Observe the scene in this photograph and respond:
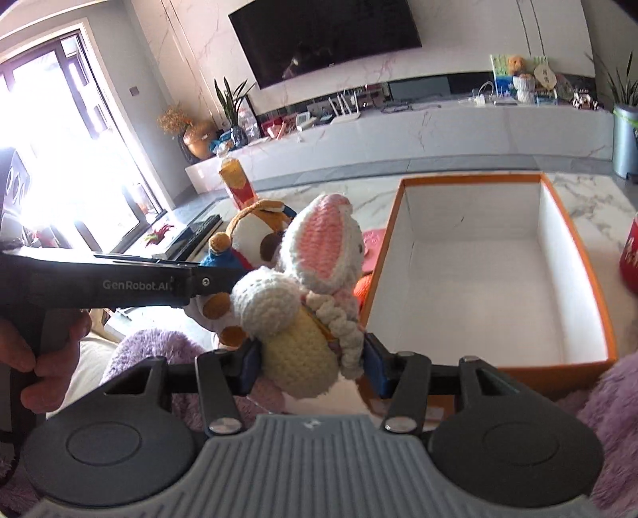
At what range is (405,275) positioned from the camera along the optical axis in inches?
15.66

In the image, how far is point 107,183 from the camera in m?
2.220

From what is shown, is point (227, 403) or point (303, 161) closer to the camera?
point (227, 403)

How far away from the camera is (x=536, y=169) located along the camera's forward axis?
1212mm

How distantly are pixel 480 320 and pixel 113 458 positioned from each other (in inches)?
14.48

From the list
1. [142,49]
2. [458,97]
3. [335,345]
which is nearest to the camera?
[335,345]

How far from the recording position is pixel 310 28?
4.806ft

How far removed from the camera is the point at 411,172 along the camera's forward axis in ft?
5.220

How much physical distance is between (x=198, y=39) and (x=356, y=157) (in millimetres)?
1726

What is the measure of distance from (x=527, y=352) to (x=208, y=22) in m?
2.734

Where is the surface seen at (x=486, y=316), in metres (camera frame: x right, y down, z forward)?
(0.209, 0.059, 0.318)

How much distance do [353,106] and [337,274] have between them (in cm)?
202.6

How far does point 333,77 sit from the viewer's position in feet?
5.777

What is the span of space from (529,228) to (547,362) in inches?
8.62

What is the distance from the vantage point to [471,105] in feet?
4.498

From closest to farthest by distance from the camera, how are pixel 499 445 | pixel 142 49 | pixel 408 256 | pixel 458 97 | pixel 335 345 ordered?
pixel 499 445, pixel 335 345, pixel 408 256, pixel 458 97, pixel 142 49

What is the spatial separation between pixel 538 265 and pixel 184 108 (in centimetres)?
298.8

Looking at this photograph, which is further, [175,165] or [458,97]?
[175,165]

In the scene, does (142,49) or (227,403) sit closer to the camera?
(227,403)

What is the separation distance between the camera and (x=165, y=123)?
222.0cm

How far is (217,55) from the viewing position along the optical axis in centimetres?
188.4

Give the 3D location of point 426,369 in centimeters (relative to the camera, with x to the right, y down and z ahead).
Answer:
(3.4, 3.1, 8.4)

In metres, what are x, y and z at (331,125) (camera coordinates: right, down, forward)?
(0.108, -0.933, 1.792)
